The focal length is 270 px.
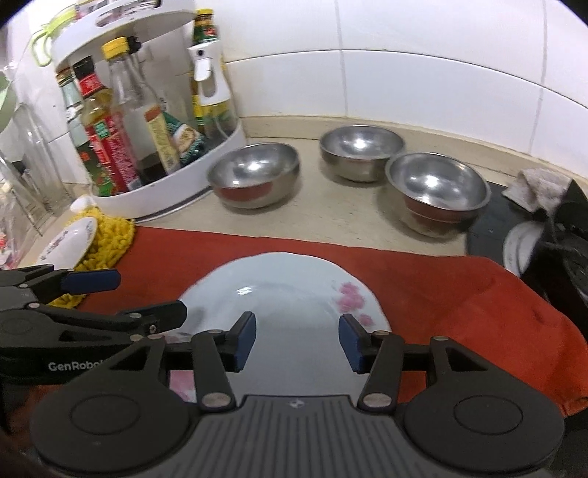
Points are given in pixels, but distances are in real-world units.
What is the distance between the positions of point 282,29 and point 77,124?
0.367 meters

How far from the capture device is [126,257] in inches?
12.08

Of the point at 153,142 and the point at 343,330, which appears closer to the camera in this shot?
the point at 343,330

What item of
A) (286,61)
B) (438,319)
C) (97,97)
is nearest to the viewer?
(438,319)

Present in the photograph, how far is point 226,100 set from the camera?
0.362 metres

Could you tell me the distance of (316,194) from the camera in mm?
343

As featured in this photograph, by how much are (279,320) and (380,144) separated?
276mm

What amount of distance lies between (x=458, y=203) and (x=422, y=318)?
5.53 inches

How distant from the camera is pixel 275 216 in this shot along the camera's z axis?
32.2 centimetres

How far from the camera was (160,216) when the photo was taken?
0.361 meters

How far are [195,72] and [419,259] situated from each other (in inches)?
14.80

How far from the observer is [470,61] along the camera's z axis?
25.9 centimetres

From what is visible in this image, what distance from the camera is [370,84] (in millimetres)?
364

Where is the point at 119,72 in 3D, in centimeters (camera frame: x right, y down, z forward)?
(-21.0, -21.9, 22.3)

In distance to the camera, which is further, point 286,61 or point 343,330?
point 286,61

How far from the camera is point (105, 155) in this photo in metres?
0.296

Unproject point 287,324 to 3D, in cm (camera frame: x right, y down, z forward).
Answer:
(-0.5, 5.4, 20.7)

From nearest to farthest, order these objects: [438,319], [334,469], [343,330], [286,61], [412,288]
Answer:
[334,469] → [343,330] → [438,319] → [412,288] → [286,61]

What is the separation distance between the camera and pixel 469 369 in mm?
67

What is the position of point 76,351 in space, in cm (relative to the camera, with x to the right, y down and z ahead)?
(-9.0, 4.0, 8.1)

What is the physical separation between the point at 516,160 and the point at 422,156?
0.720ft

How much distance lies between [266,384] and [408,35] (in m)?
0.461
